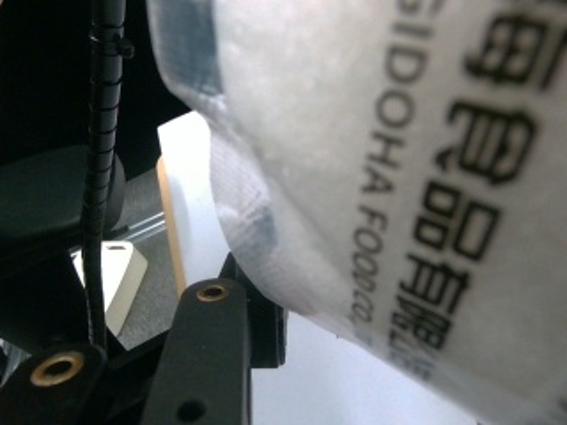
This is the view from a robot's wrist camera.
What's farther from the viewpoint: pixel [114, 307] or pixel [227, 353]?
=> pixel [114, 307]
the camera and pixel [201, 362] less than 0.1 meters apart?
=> Yes.
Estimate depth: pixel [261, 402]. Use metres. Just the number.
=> 0.200
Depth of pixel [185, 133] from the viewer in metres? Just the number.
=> 0.368
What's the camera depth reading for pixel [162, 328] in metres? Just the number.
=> 1.104
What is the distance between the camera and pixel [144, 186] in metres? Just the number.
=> 1.493
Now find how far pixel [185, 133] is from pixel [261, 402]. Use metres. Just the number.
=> 0.254
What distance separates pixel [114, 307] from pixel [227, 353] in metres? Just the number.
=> 1.157
